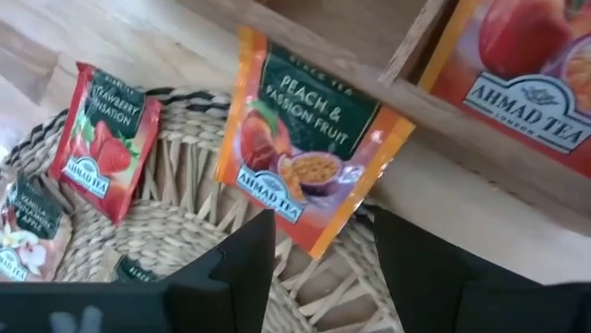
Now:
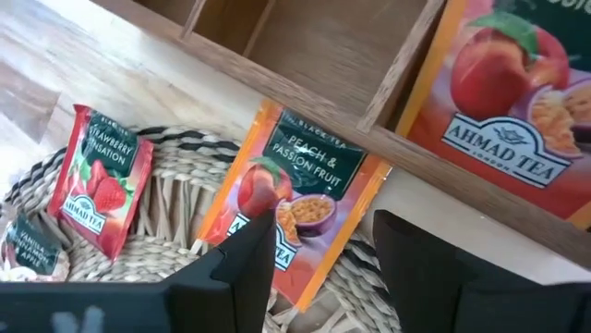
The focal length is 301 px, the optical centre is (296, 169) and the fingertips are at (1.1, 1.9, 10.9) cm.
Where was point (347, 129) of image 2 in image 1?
[367, 83]
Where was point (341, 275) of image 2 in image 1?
[354, 240]
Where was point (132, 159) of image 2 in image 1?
[138, 120]
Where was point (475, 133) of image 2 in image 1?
[500, 94]
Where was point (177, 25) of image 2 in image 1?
out of view
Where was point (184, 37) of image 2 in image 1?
out of view
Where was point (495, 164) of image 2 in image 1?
[519, 127]
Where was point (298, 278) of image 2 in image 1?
[307, 236]
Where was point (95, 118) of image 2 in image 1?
[99, 77]
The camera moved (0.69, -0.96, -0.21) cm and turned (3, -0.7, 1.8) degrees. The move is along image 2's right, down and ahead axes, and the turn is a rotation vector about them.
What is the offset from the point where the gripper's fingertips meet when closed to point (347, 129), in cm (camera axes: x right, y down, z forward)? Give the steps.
Same point in image 1: (367, 83)
Lens distortion: small
With the camera's turn undone = (367, 83) rotated by (-3, 0.7, -1.8) degrees = (367, 97)
Shift in y = 97 - 129 = -32 px
Pixels from centre = 97 - 169 = -72 px
Depth = (focal length · move down - pixels from centre · move ahead) / shift = (301 · (-0.96) - (-72) · (-0.21)) / (-32) = (-288.96 - 15.12) / (-32) = -304.08 / (-32) = 9.5 cm
Right of the camera = (x - centre x) · depth / focal length = (347 - 296) · 9.5 / 301 = 1.6 cm
Down from the camera = (y - centre y) · depth / focal length = (129 - 169) · 9.5 / 301 = -1.3 cm
Offset = (right, down, depth) - fingertips = (1.6, -1.3, 9.5) - (1.1, 1.9, 10.9) = (0.5, -3.2, -1.4) cm
Is that point where the fingertips would close? no
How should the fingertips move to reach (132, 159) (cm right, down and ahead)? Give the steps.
Same point in image 1: (138, 120)
Lens distortion: small
With the camera's turn undone = (138, 120) rotated by (-3, 0.7, -1.8) degrees = (142, 141)
Shift in y = 141 - 159 = -18 px
Pixels from centre = 141 - 169 = -28 px
Depth = (focal length · move down - pixels from centre · move ahead) / shift = (301 · (-0.96) - (-28) · (-0.21)) / (-18) = (-288.96 - 5.88) / (-18) = -294.84 / (-18) = 16.4 cm
Right of the camera = (x - centre x) · depth / focal length = (132 - 296) · 16.4 / 301 = -8.9 cm
Down from the camera = (y - centre y) · depth / focal length = (159 - 169) · 16.4 / 301 = -0.5 cm
Offset = (right, down, depth) - fingertips = (-8.9, -0.5, 16.4) - (1.1, 1.9, 10.9) = (-10.0, -2.4, 5.5) cm
Is that point where the fingertips would close? no
